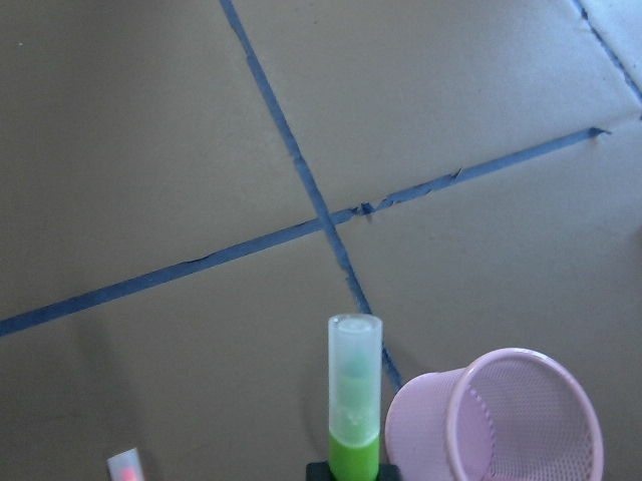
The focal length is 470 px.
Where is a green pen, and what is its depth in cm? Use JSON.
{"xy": [354, 401], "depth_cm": 16.5}
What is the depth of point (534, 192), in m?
0.43
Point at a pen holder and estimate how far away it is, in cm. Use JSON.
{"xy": [426, 432], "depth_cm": 27.1}
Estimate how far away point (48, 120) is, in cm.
34.5
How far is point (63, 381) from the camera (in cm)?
28.9
